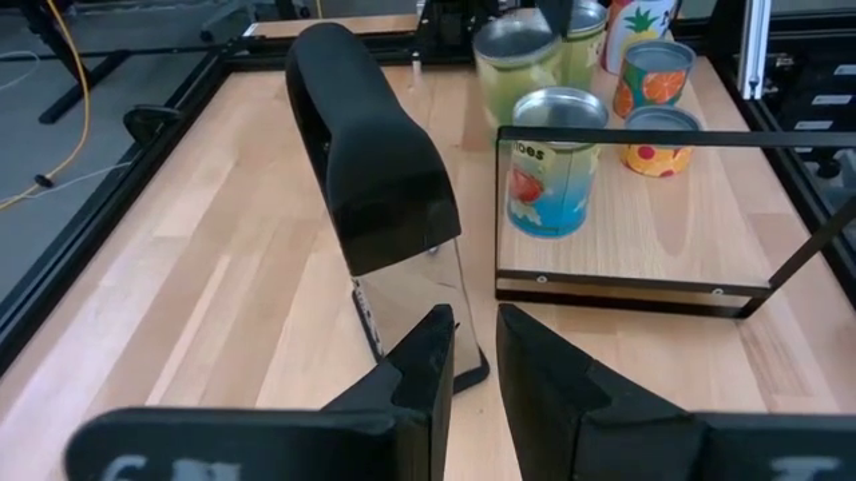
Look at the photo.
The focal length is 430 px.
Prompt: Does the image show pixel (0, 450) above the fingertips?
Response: No.

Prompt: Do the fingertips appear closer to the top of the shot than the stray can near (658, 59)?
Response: No.

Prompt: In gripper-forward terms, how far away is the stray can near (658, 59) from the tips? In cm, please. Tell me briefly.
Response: Around 35.0 cm forward.

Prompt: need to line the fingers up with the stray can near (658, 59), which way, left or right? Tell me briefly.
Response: Pretty sure it's right.

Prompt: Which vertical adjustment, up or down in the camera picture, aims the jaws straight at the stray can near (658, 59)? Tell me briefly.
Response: Should be up.

